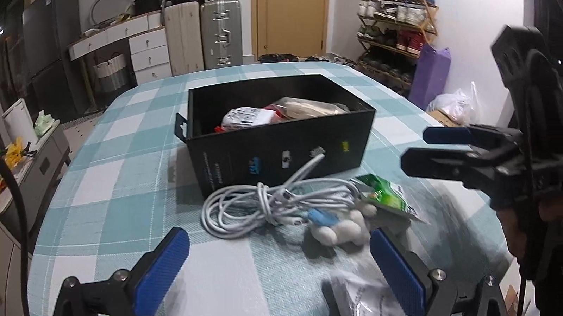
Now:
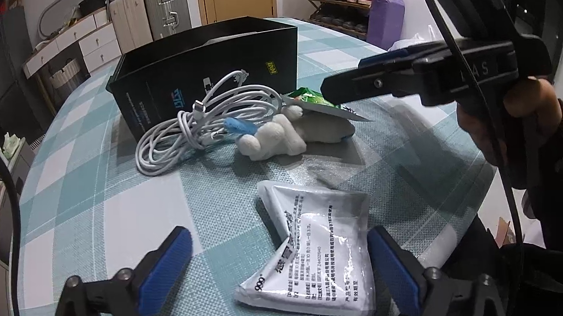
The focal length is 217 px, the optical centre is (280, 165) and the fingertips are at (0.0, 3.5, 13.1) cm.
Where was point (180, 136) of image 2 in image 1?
[258, 212]
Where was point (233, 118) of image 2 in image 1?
[316, 211]
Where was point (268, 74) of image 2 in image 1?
[340, 151]
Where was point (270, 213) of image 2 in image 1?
[337, 299]
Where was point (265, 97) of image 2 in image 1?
[347, 192]
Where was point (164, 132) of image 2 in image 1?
[237, 198]
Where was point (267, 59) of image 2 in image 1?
[343, 138]
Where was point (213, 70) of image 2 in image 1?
[293, 144]
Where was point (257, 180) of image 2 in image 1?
[325, 264]
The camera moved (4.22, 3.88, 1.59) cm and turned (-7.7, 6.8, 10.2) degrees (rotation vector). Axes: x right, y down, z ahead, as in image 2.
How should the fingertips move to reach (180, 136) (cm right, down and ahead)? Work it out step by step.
Match in image 1: (258, 212)
Lens distortion: too large to triangulate
Depth ~ 14.6 cm
Right of the camera ~ -7.3 cm
Down from the camera ~ -2.1 cm
From the fingertips = (right, down, depth) - fingertips = (-7.3, -2.1, 14.6) - (0.0, 3.5, 13.1) = (-7.3, -5.6, 1.5) cm
Between the fingers? no
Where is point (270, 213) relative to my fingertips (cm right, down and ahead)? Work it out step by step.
Match in image 1: (337, 299)
Lens distortion: too large to triangulate
Depth ~ 11.9 cm
Right of the camera = (x - centre x) * depth / focal length = (270 - 280) * 11.9 / 217 = -0.5 cm
Down from the camera = (y - centre y) * depth / focal length = (213 - 165) * 11.9 / 217 = 2.6 cm
From the fingertips = (right, down, depth) - fingertips = (-0.5, 2.6, 11.9) - (0.0, 3.5, 13.1) = (-0.5, -0.9, -1.2) cm
Between the fingers? maybe
